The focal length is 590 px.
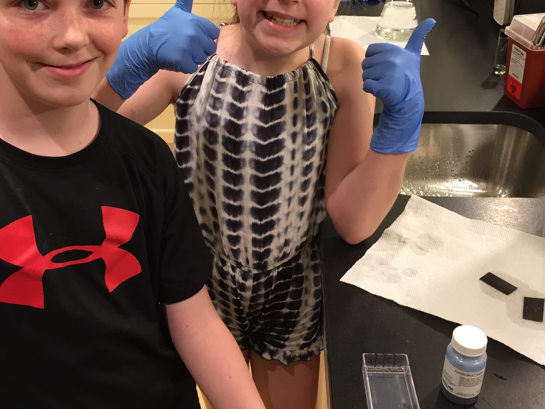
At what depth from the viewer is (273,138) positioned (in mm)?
1099

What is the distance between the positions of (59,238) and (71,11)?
0.29 m

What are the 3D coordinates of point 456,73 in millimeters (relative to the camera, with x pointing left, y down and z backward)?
(-513, -369, -1672)

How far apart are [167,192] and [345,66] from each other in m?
0.49

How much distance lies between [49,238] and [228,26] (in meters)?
0.67

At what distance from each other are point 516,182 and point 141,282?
109cm

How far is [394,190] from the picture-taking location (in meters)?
1.09

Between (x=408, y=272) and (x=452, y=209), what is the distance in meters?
0.21

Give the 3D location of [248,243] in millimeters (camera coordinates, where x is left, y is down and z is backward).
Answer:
(48, 76, -1165)

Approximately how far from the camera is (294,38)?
102 centimetres

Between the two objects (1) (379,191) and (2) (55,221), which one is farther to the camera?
(1) (379,191)

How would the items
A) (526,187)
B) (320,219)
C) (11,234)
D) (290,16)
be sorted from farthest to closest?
(526,187) > (320,219) > (290,16) > (11,234)

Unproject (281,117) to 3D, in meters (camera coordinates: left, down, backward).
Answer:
(-0.02, -0.16, -1.10)

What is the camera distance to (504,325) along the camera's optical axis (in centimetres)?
89

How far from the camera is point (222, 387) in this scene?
2.99 feet

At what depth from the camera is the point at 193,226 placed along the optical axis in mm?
902

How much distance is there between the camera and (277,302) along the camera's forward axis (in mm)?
1236

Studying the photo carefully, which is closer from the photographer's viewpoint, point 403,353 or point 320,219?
point 403,353

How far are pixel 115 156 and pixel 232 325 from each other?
575 mm

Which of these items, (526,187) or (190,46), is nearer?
(190,46)

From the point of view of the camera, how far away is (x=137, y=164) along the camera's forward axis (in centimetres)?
82

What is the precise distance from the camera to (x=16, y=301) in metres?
0.75

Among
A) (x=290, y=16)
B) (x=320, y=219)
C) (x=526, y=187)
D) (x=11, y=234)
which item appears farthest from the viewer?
(x=526, y=187)
